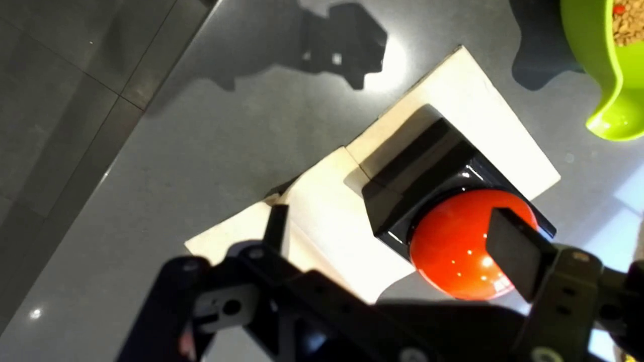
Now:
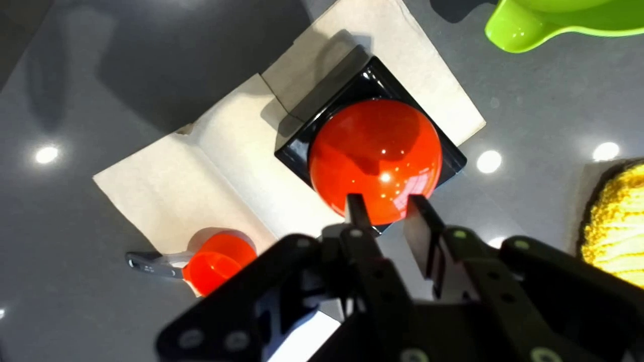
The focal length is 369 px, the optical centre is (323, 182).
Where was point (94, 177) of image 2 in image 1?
[186, 243]
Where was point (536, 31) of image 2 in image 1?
[639, 119]
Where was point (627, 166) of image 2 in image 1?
out of view
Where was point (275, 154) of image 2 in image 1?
[376, 233]
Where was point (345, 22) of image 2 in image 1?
[429, 97]
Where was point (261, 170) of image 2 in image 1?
[345, 232]
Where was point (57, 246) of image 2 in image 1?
hidden
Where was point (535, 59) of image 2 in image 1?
hidden
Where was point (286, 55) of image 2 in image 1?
[371, 129]
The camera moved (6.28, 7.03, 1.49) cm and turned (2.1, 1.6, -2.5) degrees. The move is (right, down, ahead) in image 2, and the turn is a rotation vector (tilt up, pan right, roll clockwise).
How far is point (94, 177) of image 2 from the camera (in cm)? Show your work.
In image 1: (186, 243)
Lens distortion: small
With the camera's turn undone = (186, 243) rotated by (-2.1, -1.6, 2.5) degrees = (170, 251)
Disparity in x = 170 - 94 = 76 px
Pixels from centre = 170 - 323 = -153 px
Depth = (focal length · move right - pixels from centre · move ahead) / disparity = (369 · 6.28 - (-153) · 1.49) / 76 = (2317.32 - (-227.97)) / 76 = 2545.29 / 76 = 33.5 cm
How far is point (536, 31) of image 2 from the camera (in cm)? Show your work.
In image 1: (639, 119)
Lens distortion: small
With the camera's turn undone = (639, 119) rotated by (-2.1, -1.6, 2.5) degrees = (622, 147)
Disparity in y = 147 - 31 = 116 px
Pixels from centre = 147 - 182 = -35 px
Depth = (focal length · move down - pixels from centre · move ahead) / disparity = (369 · 7.03 - (-35) · 1.49) / 116 = (2594.07 - (-52.15)) / 116 = 2646.22 / 116 = 22.8 cm
